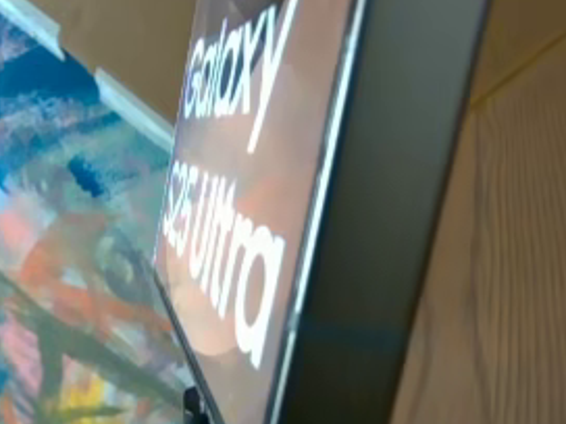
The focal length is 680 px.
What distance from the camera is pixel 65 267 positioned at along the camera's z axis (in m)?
1.046

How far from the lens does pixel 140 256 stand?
99.5cm

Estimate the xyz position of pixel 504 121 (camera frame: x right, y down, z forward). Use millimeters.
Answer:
(201, -82, 662)

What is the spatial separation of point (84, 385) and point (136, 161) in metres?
0.530

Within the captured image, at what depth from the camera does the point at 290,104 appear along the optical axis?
0.055 metres

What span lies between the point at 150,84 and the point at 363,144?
0.806 meters

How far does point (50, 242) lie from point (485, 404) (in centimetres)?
78.3

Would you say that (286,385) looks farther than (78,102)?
No

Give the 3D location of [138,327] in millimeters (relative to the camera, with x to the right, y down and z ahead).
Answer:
(-240, 190, 1086)

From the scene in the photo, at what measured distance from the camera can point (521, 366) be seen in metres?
0.406

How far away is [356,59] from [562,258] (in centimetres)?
44.2

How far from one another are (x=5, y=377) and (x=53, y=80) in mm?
679

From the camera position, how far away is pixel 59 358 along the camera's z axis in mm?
1184

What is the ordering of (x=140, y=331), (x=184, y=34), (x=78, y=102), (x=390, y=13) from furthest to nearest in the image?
1. (x=140, y=331)
2. (x=78, y=102)
3. (x=184, y=34)
4. (x=390, y=13)

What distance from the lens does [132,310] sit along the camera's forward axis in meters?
1.067

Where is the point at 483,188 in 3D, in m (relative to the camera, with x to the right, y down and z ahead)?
(0.167, -0.019, 0.602)

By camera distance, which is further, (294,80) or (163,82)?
(163,82)

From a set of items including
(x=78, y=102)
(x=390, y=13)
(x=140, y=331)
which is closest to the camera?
(x=390, y=13)

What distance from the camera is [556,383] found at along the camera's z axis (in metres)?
0.376

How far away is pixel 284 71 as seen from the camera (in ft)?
0.192

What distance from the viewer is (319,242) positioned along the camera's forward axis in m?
0.045

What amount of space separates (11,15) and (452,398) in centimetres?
68.1

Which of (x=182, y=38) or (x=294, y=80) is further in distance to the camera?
(x=182, y=38)
